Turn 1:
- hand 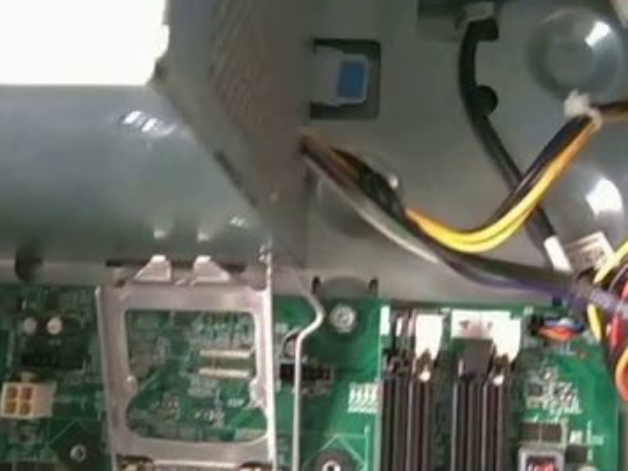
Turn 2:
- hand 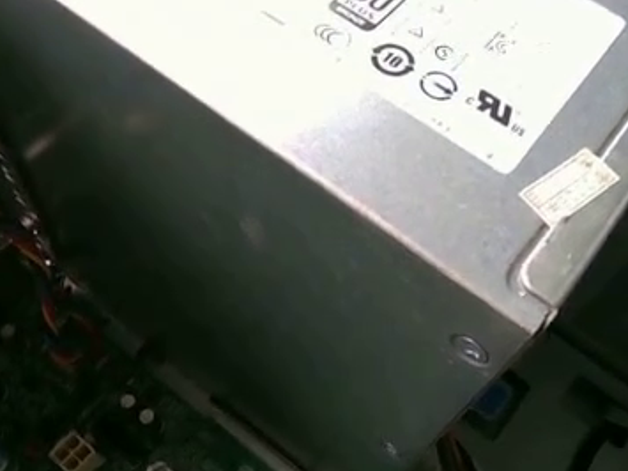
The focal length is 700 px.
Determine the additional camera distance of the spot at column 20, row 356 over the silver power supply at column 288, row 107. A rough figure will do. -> ~12 centimeters.
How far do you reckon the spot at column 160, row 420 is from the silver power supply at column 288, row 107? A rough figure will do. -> ~14 centimeters.
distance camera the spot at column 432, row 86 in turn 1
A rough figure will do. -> ~22 centimeters.
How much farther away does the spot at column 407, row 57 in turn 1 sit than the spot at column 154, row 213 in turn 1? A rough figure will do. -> ~9 centimeters.
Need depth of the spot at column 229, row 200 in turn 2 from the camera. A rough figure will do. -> ~12 centimeters.
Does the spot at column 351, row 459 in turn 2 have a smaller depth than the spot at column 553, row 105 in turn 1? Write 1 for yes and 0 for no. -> 1
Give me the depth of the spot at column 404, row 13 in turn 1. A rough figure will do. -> ~23 centimeters.
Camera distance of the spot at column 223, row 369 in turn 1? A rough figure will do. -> ~21 centimeters.
